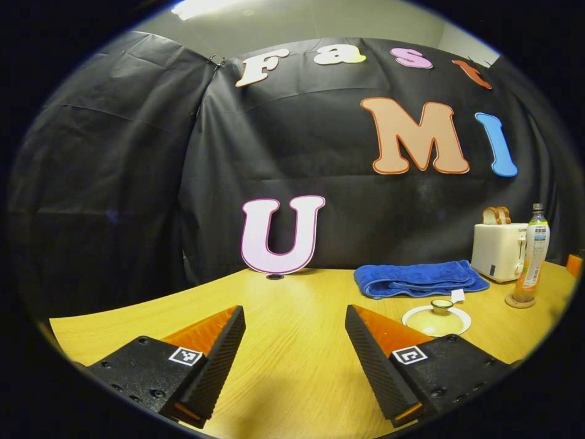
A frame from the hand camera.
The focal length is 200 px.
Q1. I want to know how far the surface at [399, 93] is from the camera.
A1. 49.1 cm

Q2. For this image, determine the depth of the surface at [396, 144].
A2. 51.2 cm

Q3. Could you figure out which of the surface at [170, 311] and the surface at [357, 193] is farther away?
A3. the surface at [357, 193]

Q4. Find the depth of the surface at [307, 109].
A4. 61.1 cm

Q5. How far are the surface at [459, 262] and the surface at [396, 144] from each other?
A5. 44.9 cm

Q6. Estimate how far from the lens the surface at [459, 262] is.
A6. 40.7 cm

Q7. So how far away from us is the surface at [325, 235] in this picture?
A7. 64.1 cm

